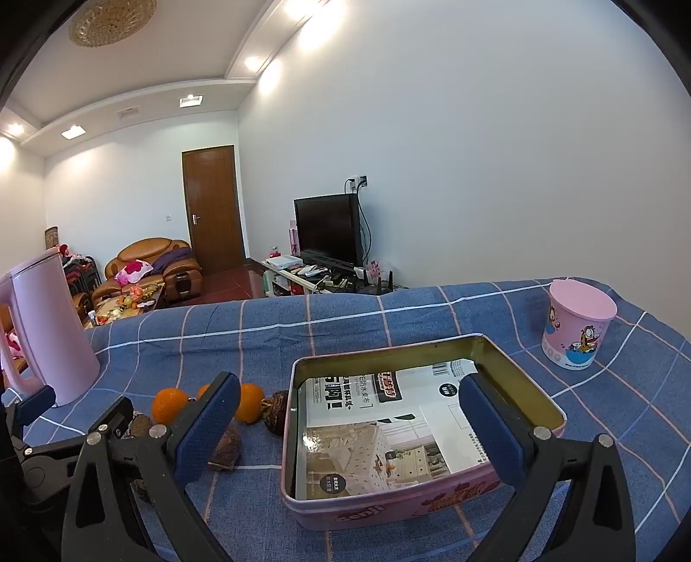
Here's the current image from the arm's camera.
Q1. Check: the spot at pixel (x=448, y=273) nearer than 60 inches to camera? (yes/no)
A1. Yes

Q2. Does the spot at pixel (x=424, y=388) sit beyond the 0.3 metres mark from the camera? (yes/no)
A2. No

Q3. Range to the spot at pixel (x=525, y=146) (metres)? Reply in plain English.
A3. The spot at pixel (x=525, y=146) has a depth from the camera of 0.735 metres.

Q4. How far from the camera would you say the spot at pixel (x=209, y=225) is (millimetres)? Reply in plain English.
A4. Measured from the camera, the spot at pixel (x=209, y=225) is 3641 millimetres away.

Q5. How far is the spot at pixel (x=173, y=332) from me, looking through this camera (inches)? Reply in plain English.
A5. The distance between the lens and the spot at pixel (x=173, y=332) is 12.1 inches.

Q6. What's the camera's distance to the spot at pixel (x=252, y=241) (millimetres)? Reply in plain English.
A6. In this image, the depth of the spot at pixel (x=252, y=241) is roughly 3765 millimetres.

